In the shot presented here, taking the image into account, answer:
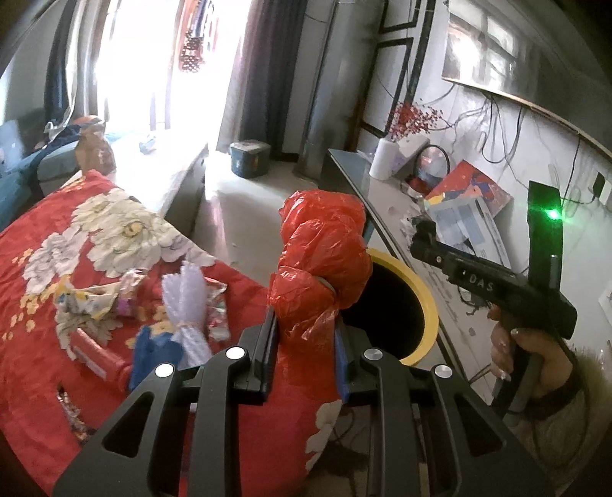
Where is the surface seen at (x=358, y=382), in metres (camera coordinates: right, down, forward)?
(0.018, 0.044, 0.069)

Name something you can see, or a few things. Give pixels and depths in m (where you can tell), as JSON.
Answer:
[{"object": "yellow bin", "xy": [427, 302], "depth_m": 0.389}, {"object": "red bed", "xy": [57, 229]}]

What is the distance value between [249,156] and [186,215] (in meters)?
0.905

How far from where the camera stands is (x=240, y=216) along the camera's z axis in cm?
138.2

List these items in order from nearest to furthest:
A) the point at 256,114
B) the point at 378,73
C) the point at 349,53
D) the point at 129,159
the point at 129,159 → the point at 349,53 → the point at 378,73 → the point at 256,114

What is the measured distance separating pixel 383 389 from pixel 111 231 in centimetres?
41.7

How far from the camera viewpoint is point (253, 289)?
10.83 inches

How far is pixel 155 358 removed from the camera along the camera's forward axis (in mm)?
150

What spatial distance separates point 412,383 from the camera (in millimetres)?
65

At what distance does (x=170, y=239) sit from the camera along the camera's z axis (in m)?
0.302

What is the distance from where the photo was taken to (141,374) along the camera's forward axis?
0.133 m

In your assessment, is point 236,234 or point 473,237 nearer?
point 473,237

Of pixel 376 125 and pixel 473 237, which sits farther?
pixel 376 125

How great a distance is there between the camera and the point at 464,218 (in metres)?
0.653

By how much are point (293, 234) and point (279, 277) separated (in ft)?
0.087

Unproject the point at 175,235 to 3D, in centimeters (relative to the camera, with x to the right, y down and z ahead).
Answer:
(-19.0, -2.3, 31.1)

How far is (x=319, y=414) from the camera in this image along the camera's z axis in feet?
0.580

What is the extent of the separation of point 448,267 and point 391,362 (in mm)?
132
